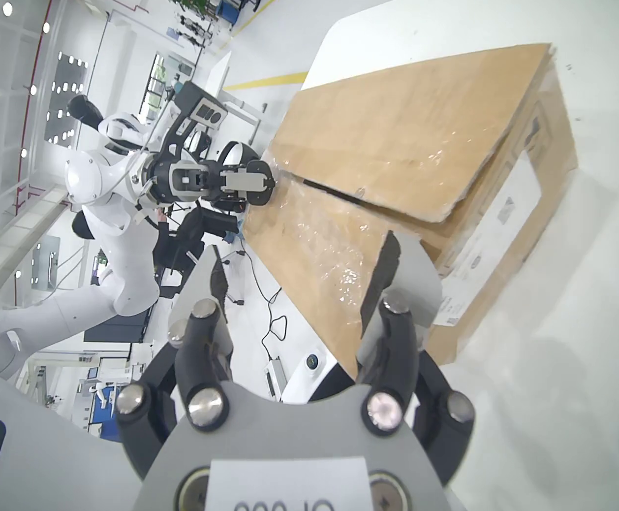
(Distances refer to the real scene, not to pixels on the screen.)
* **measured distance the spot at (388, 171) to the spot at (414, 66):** 9.2 centimetres
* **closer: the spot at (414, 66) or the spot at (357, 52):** the spot at (414, 66)
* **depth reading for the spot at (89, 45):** 452.8 centimetres
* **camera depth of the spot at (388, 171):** 16.8 centimetres
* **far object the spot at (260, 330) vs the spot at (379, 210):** the spot at (260, 330)
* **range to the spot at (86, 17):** 426.2 centimetres
